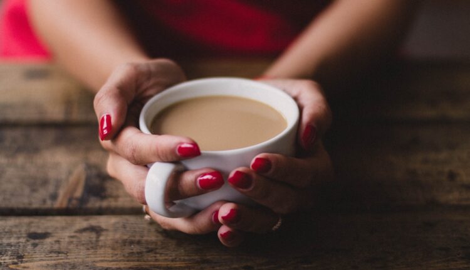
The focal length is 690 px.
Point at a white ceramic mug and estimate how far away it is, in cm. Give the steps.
Location: (214, 157)
Edges: (145, 198), (281, 90)
Apparent size = √((281 - 145)² + (198 - 90)²) = 174 px
Actual size ≈ 10.7 cm
Distance = focal length × actual size / apparent size = 690 × 10.7 / 174 = 42.4 cm
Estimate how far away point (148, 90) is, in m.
0.495
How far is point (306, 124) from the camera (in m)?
0.441
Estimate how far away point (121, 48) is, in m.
0.578
